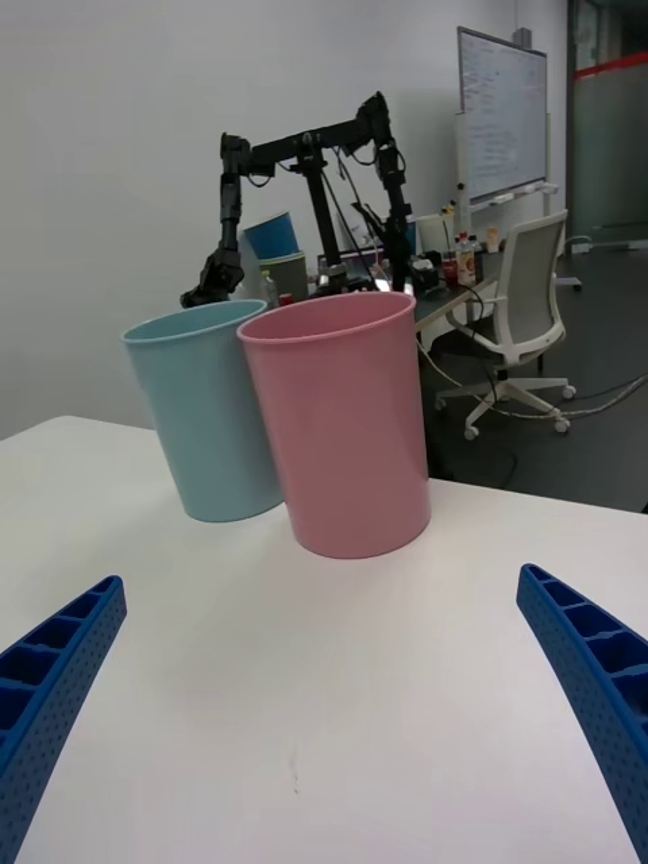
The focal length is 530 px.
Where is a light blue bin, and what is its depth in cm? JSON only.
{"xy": [199, 388], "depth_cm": 53.9}
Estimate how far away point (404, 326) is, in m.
0.441
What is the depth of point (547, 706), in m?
0.337
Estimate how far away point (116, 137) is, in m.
1.704
